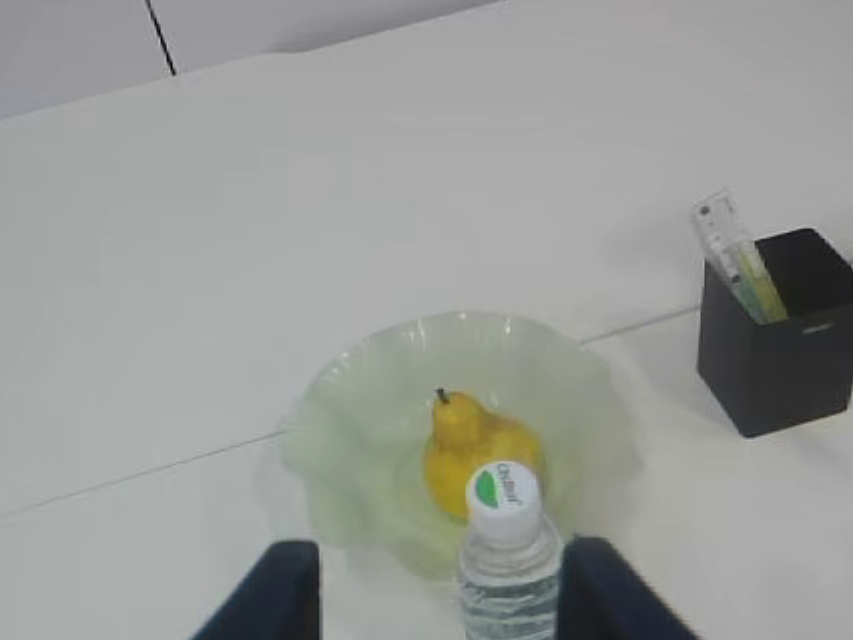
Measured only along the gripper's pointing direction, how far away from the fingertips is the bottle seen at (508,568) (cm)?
27.3 cm along the approach axis.

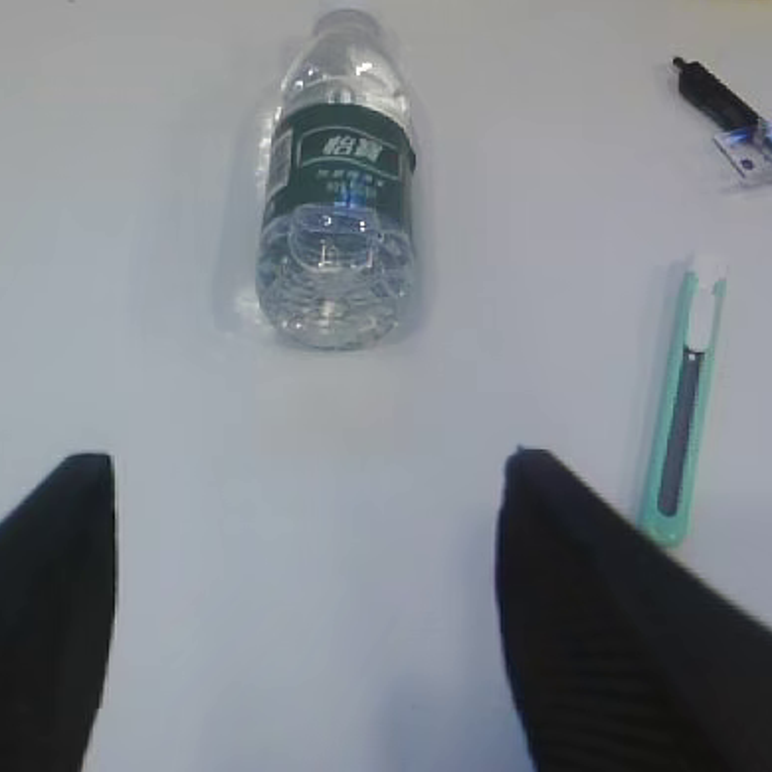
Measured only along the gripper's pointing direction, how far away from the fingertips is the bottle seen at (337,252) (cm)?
23.8 cm along the approach axis.

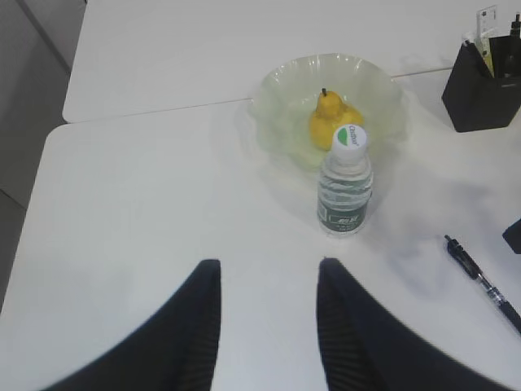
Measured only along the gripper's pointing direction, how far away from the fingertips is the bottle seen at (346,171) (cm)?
26.9 cm along the approach axis.

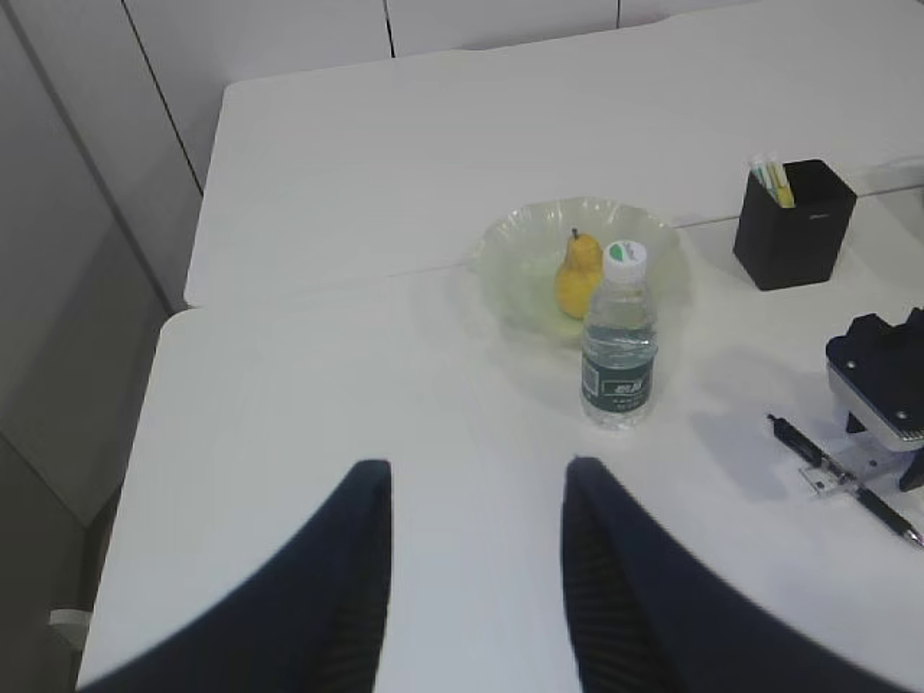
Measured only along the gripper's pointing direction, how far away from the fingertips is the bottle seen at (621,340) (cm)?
40.5 cm along the approach axis.

